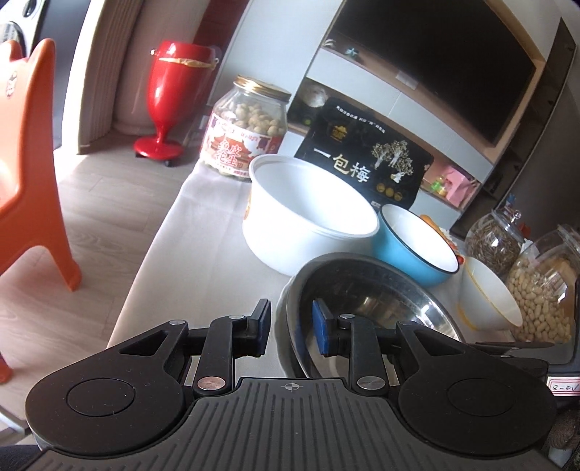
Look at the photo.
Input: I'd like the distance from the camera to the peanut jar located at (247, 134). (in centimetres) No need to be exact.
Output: Estimated at 35cm.
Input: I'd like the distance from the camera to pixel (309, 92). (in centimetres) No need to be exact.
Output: Estimated at 148cm.
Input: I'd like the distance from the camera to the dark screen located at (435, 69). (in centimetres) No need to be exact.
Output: Estimated at 139cm.
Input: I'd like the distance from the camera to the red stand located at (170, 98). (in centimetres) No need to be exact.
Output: Estimated at 91cm.
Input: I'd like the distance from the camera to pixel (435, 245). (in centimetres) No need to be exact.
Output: Estimated at 37cm.
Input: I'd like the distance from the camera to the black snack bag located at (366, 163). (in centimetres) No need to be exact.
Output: Estimated at 46cm.
